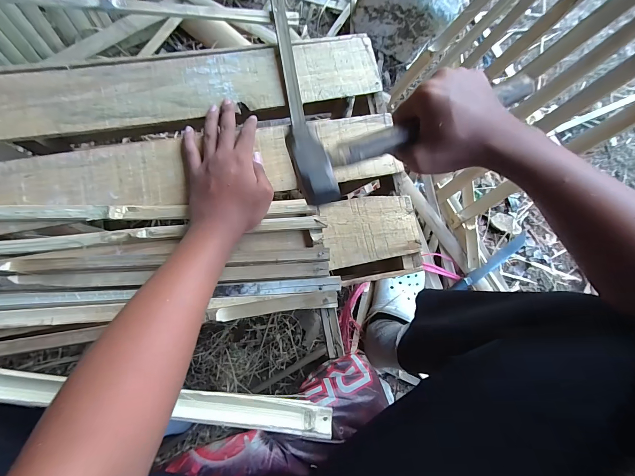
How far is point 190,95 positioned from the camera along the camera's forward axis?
1.385 ft

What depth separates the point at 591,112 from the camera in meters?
0.89

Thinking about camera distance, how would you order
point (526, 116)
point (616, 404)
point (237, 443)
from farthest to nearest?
point (526, 116), point (237, 443), point (616, 404)

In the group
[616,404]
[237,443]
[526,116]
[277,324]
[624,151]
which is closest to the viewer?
[616,404]

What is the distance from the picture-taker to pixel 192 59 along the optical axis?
428mm

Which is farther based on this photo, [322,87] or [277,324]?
[277,324]

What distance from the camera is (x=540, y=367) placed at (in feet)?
1.22

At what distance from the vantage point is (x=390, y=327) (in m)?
0.65

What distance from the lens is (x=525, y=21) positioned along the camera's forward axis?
1.784 feet

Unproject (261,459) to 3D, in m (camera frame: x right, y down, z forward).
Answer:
(-0.083, 0.329, 0.456)

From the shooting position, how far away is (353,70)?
1.484 feet

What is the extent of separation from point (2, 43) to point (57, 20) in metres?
0.11

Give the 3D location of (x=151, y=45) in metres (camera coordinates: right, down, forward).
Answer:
(-0.369, -0.429, 0.677)

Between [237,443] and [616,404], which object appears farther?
[237,443]

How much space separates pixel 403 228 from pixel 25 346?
47.8cm

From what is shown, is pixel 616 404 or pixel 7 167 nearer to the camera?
pixel 616 404

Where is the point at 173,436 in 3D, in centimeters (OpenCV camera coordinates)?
(-28.8, 39.7, 61.2)

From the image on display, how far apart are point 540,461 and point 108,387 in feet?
1.54

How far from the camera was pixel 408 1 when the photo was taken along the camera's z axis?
25.25 inches

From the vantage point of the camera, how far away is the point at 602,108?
88.4cm

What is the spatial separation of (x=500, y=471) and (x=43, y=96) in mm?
768

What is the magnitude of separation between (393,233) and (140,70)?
41.4 centimetres

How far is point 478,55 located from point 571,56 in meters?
0.17
